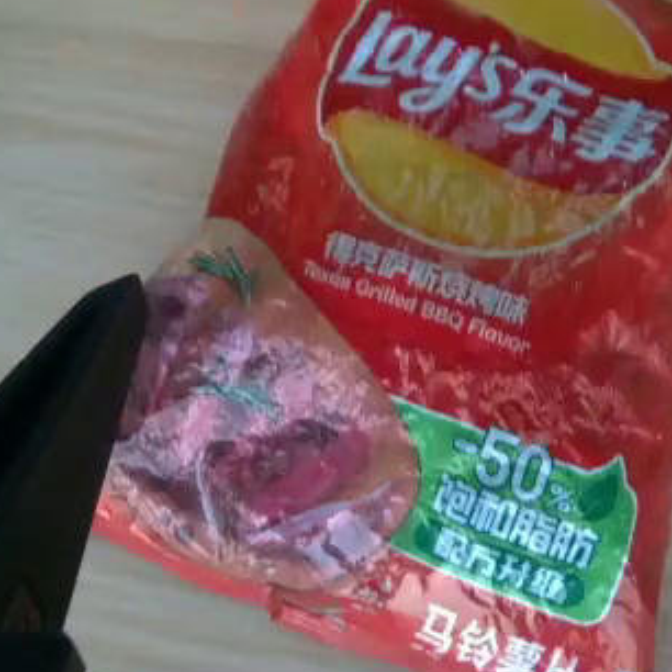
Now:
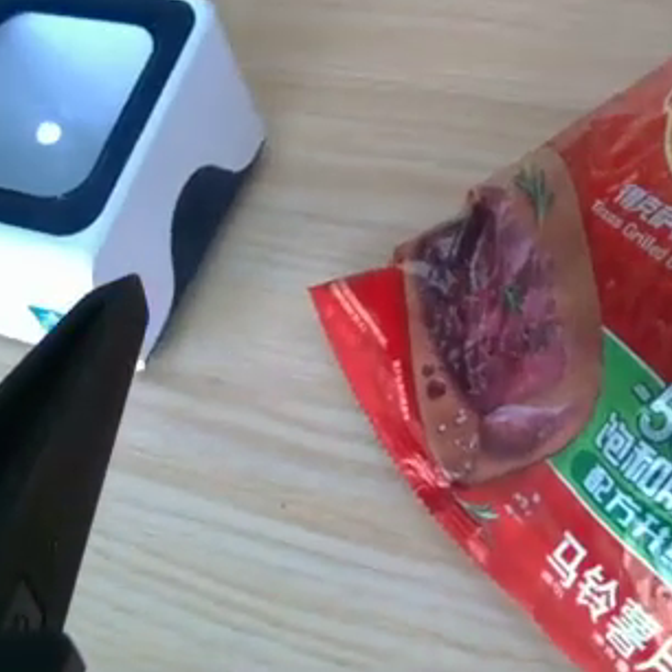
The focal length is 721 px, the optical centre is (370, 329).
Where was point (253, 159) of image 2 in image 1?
out of view
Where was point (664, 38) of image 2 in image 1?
out of view
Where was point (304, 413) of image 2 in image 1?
out of view
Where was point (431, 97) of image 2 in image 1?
[60, 32]
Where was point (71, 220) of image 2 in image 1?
out of view
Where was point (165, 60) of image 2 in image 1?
out of view
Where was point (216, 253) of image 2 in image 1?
out of view
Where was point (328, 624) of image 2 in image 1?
out of view
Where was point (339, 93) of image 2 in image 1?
out of view
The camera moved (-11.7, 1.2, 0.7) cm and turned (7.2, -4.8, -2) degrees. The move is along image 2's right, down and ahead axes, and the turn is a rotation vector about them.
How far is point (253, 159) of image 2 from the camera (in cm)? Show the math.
In image 1: out of view, so can't triangulate
Estimated depth ~ 28.3 cm
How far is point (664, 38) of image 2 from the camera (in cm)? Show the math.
In image 1: out of view, so can't triangulate
Estimated depth ~ 28.8 cm
